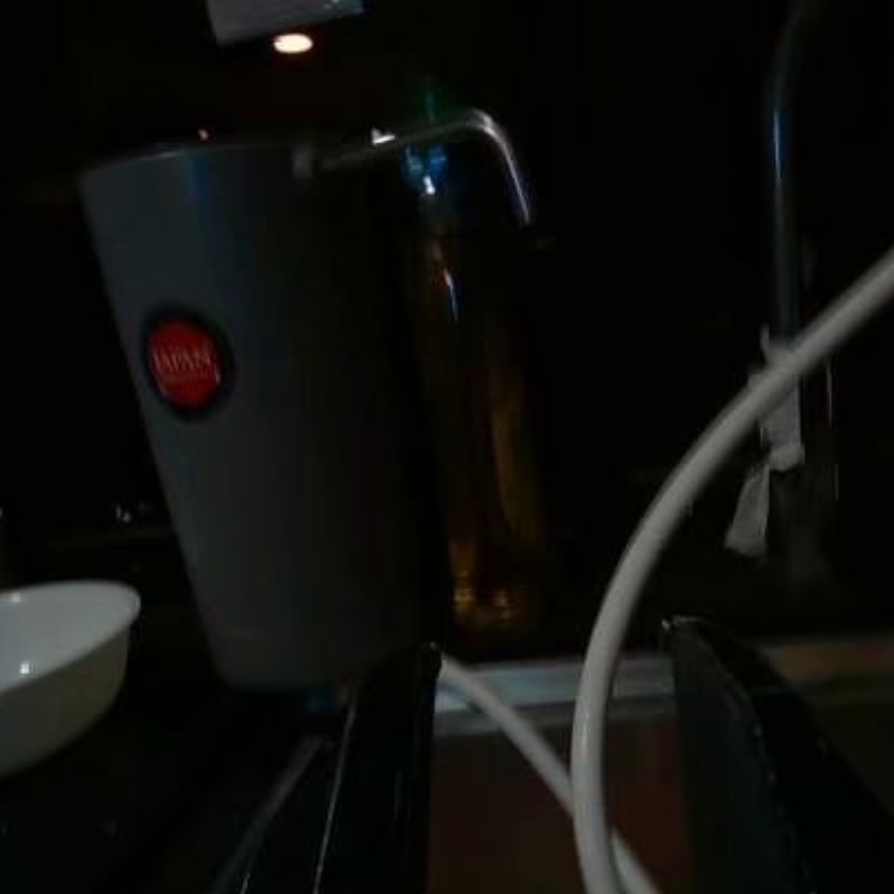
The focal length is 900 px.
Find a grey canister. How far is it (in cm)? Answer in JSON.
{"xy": [244, 268], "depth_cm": 37.8}
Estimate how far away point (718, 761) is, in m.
0.087
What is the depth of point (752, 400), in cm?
33.6
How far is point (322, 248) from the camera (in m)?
0.388
